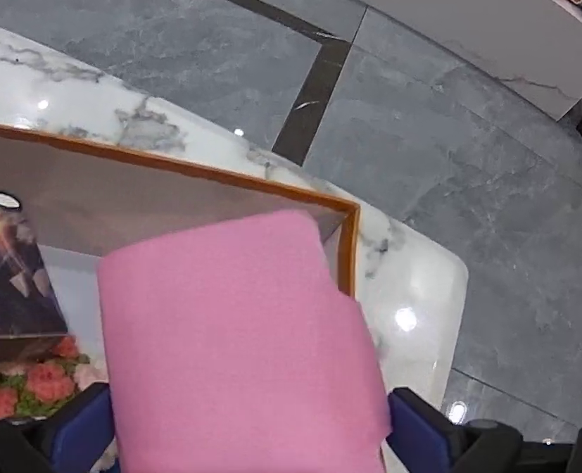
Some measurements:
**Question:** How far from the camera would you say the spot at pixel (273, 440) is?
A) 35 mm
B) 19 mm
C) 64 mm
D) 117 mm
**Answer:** D

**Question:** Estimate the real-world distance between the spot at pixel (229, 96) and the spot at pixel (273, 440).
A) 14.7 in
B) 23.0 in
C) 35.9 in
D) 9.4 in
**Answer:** C

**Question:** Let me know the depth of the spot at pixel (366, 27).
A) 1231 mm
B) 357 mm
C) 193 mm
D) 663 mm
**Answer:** A

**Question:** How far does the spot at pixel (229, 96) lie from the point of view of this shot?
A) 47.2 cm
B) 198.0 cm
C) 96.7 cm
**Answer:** C

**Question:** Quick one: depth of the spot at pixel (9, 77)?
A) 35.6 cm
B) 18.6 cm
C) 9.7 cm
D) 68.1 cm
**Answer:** A

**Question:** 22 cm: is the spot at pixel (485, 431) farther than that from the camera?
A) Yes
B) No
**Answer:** B

